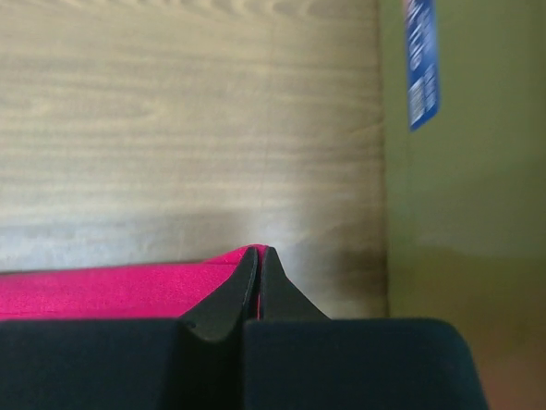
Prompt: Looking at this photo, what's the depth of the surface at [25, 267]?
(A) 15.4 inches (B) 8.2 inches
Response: (B)

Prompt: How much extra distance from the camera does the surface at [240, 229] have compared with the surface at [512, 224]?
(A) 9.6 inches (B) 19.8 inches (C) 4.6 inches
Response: (C)

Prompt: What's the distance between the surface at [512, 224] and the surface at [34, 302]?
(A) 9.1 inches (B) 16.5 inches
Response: (A)

